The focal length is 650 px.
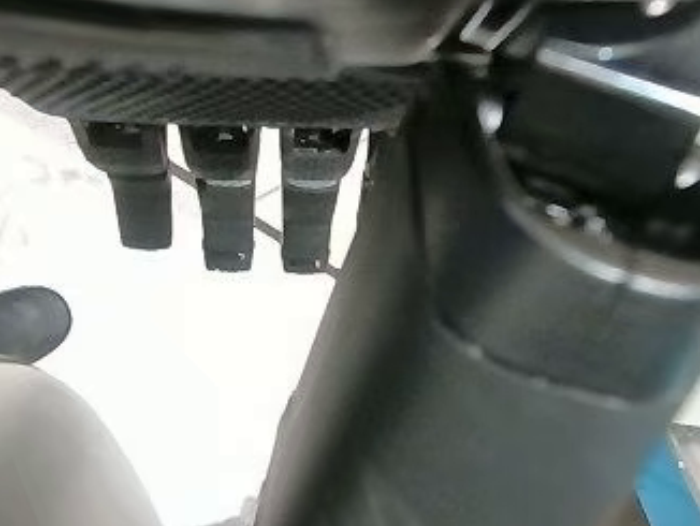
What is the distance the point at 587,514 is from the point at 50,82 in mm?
72

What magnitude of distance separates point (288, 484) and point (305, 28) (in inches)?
1.95

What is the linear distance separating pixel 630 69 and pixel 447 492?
0.128 ft

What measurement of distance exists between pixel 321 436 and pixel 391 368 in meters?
0.014

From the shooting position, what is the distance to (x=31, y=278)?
577 mm

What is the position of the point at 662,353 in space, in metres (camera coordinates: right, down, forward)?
(0.024, 0.007, 0.051)

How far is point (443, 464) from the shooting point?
0.193 ft

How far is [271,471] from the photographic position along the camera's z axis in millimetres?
82

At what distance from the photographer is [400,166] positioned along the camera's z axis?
0.206ft

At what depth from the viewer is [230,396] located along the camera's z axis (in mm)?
638

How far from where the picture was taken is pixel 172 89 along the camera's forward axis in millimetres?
73

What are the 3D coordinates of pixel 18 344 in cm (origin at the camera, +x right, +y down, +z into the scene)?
(-28.1, 7.0, 53.5)

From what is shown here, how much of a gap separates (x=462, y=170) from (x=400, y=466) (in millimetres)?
28

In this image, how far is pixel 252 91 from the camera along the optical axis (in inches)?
2.92

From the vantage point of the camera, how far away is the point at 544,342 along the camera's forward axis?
0.171 feet

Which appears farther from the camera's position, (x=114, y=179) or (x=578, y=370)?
(x=114, y=179)

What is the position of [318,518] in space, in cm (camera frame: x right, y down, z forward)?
(-0.3, 2.8, 6.9)

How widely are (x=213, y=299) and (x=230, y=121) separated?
1.858 feet

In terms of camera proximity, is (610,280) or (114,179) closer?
(610,280)

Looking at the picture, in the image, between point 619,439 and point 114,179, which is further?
point 114,179

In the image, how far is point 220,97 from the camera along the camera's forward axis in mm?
76
